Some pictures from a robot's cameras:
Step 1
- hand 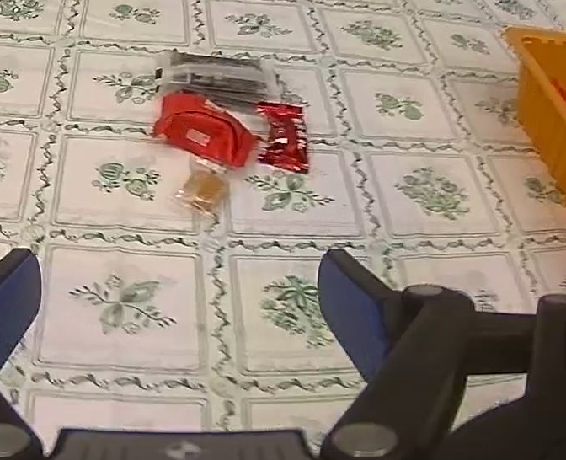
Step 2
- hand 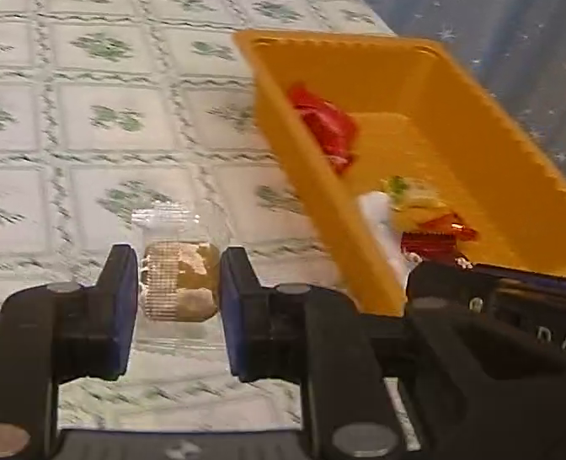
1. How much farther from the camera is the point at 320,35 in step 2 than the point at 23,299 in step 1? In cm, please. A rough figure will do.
37 cm
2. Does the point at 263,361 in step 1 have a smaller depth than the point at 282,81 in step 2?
yes
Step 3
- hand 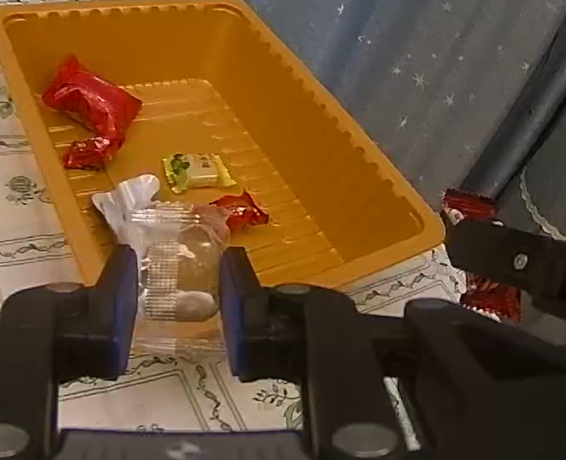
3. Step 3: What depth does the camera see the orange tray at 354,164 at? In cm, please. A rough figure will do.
about 41 cm
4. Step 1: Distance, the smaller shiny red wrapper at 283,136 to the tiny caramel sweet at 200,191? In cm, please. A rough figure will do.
about 7 cm
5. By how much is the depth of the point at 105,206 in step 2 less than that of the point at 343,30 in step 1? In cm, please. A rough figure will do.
14 cm
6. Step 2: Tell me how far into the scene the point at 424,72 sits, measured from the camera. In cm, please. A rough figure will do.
about 55 cm
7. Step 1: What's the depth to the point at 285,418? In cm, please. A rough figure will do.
about 30 cm
